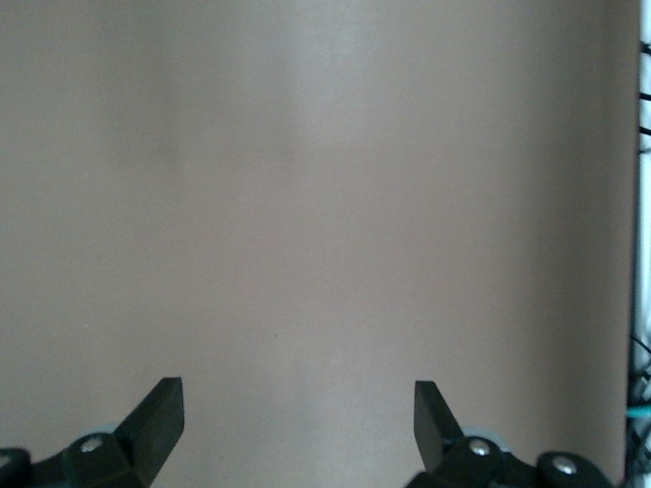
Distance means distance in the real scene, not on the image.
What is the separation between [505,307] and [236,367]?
266 millimetres

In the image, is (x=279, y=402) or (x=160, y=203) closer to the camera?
(x=160, y=203)

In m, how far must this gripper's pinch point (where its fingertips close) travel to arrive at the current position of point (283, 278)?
0.205

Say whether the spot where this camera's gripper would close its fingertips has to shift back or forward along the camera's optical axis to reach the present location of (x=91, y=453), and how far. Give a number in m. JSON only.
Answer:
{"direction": "back", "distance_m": 0.062}

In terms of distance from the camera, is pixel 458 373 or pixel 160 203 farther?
pixel 458 373

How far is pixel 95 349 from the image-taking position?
13.85 inches

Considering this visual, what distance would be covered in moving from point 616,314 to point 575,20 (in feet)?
0.964

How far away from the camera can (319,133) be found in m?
0.358

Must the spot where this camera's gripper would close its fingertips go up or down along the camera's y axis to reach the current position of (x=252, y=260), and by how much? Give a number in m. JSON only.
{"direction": "up", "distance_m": 0.046}

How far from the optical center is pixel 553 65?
0.374 metres

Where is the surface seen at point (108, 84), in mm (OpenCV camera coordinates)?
(-190, -139, 337)

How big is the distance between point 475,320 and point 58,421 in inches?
15.74

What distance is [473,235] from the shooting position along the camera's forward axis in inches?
14.93

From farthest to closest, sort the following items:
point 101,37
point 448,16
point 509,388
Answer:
point 509,388
point 448,16
point 101,37

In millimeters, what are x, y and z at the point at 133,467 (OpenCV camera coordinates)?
(-56, 64, 112)

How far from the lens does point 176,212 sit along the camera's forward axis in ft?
1.149

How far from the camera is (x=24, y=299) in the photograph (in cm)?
34.3

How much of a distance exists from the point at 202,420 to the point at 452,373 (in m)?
0.244

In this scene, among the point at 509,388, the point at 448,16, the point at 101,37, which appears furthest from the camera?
the point at 509,388

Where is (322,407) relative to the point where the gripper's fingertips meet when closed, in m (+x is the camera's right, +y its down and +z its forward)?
(0.006, 0.096, 0.213)

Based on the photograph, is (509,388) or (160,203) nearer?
(160,203)

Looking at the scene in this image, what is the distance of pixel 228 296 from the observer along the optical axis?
36.0 cm

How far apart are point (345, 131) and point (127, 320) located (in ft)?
0.857

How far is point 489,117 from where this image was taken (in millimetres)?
372

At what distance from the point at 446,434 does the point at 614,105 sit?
41.3 centimetres

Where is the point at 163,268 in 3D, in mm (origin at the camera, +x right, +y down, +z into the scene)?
(-148, 21, 353)

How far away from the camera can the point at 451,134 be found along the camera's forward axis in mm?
370
